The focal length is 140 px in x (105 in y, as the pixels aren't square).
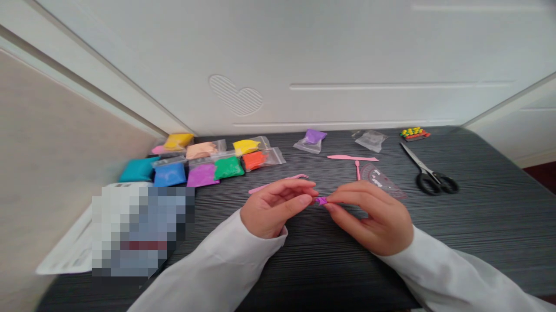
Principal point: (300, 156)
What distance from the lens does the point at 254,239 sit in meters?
0.121

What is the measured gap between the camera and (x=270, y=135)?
0.333m

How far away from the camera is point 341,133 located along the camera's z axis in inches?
13.66

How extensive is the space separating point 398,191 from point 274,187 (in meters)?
0.230

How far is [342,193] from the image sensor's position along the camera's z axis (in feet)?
0.453

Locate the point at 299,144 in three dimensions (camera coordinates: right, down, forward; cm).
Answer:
(-0.3, -3.7, 31.3)

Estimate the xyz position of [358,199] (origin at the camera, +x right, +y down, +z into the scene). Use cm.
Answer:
(5.3, 5.2, 12.6)

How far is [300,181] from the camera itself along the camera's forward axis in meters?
0.158

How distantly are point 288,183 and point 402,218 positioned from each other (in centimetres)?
11.4

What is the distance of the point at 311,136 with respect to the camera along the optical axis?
0.318 meters

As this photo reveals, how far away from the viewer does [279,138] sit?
328 mm

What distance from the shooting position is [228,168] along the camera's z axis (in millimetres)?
263

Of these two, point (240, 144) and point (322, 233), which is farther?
point (240, 144)

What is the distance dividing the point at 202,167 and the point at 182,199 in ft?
0.265

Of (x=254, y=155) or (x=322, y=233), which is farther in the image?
(x=254, y=155)

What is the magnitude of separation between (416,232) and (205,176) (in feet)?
1.071

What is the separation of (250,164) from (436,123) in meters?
0.470

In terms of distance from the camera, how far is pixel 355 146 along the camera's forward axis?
319 mm

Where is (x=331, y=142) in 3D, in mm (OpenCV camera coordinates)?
(72, -45, 327)

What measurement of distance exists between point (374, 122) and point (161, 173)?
46.8 centimetres
